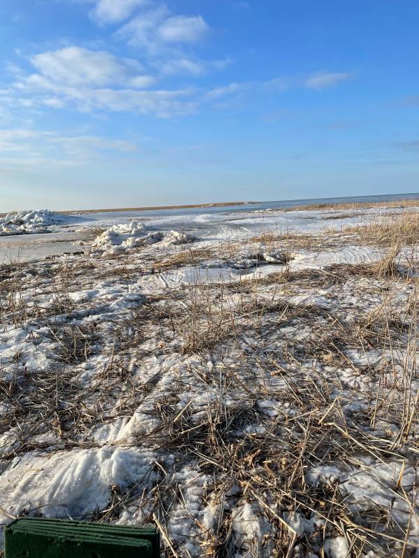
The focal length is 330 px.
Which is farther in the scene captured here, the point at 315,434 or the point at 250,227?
the point at 250,227

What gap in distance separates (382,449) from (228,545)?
95 cm

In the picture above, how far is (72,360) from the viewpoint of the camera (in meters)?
2.98

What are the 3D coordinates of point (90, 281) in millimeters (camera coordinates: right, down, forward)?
(-2106, 43, 5785)

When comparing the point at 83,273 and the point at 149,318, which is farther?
the point at 83,273

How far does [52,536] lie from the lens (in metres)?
0.81

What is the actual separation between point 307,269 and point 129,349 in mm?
3532

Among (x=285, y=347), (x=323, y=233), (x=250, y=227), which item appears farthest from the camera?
(x=250, y=227)

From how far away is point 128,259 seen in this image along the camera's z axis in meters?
7.91

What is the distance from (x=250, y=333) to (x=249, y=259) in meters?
3.83

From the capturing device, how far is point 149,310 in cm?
417

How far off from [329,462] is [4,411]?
2.11 metres

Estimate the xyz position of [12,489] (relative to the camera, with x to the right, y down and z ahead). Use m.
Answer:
(-0.97, 1.04, 1.62)

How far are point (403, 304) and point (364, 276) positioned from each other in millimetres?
1287

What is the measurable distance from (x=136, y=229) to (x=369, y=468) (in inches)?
449

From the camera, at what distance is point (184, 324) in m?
3.30

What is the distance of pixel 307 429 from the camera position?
1860mm

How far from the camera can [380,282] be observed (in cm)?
457

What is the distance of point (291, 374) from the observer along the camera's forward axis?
2557 millimetres

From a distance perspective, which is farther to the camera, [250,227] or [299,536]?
[250,227]

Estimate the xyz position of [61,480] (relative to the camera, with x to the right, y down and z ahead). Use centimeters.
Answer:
(-75, 102, 165)

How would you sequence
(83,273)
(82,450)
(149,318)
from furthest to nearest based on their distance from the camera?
1. (83,273)
2. (149,318)
3. (82,450)

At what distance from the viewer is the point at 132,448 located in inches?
72.9
